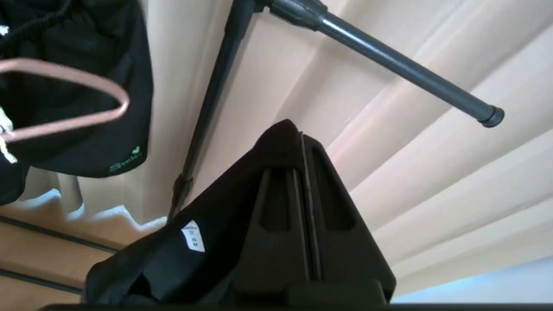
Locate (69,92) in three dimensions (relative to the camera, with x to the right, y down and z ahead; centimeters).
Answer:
(-33.5, -10.5, 44.6)

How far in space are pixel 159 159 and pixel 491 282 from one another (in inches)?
46.05

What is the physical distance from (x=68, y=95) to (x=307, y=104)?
1.428 ft

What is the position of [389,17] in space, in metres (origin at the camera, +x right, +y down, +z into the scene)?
(0.173, -0.210, 0.413)

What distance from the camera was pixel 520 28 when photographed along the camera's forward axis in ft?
1.29

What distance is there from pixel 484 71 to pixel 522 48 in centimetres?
5.3

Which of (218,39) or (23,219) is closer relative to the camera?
(218,39)

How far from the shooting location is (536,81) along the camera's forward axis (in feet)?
1.46

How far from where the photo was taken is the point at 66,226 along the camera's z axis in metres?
1.06

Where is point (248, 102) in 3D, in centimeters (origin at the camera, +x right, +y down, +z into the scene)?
(-5.6, -11.7, 59.5)

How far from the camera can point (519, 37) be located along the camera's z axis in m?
0.40

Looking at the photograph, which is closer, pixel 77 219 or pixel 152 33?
pixel 152 33

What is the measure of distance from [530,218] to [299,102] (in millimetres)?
669

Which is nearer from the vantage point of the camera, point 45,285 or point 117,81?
point 117,81

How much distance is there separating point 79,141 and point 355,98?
545mm

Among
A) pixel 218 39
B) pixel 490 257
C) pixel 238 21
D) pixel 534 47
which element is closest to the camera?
pixel 238 21

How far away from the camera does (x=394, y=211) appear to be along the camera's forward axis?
2.552 feet

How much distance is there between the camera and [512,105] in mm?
482

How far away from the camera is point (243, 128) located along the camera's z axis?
0.67 meters

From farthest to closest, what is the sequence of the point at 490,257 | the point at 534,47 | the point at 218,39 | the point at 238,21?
the point at 490,257 > the point at 218,39 > the point at 534,47 > the point at 238,21

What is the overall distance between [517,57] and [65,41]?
0.67m

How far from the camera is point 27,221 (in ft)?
3.36

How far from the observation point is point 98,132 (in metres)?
0.56
